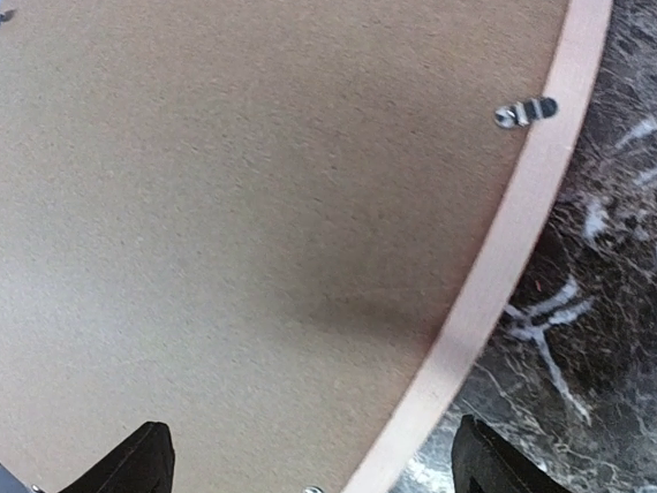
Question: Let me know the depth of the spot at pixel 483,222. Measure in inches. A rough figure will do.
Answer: Depth: 5 inches.

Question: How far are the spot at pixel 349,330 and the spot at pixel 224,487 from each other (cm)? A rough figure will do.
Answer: approx 10 centimetres

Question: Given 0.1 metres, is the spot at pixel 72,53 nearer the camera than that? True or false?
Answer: false

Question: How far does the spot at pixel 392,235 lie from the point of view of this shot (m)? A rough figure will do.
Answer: About 0.13 metres.

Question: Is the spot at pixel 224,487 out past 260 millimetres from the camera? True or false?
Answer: false

